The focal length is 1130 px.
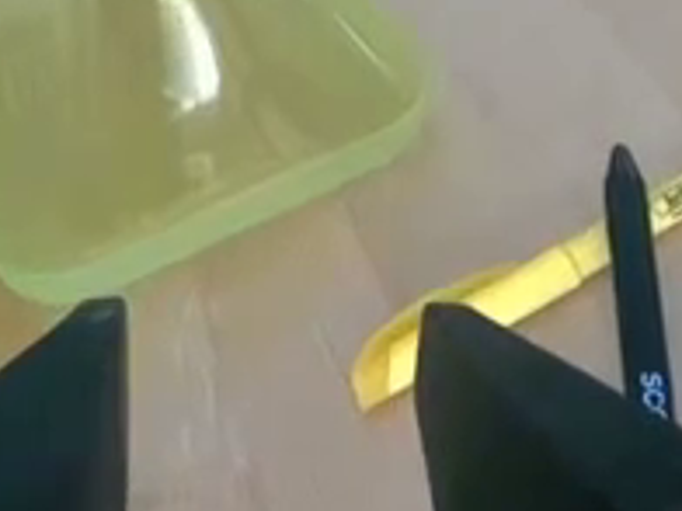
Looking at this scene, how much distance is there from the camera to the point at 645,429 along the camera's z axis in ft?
0.28

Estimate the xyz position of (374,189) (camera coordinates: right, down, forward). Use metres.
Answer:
(0.008, -0.019, 0.326)

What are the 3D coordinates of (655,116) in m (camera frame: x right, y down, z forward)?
(0.084, -0.038, 0.322)

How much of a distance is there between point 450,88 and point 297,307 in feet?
0.28

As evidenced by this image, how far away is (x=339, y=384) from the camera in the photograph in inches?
11.49

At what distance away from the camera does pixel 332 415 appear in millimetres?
287

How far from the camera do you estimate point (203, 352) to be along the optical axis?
11.99 inches

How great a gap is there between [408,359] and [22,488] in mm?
219

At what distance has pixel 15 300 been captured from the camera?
1.068 feet

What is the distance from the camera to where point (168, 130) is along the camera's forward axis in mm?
356

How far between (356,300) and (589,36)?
0.362 ft

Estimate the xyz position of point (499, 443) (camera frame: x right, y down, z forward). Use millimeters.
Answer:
(12, 14, 90)

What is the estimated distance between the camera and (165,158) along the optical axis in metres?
0.35

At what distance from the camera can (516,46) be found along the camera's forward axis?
34.7cm

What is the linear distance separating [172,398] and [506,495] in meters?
0.22

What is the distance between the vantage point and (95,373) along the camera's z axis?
0.09 metres

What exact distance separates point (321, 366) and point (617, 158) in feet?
0.30
